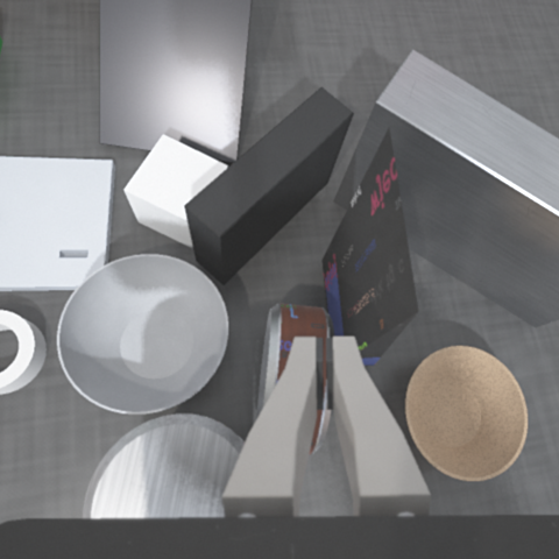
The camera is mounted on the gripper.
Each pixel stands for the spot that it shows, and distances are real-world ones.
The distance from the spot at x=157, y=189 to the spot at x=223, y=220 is 0.07 m.
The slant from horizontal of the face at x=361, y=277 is 90°.
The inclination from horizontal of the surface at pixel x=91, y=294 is 73°.
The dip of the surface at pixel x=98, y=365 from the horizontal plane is 54°.
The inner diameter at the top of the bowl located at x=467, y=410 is 0.08 m.
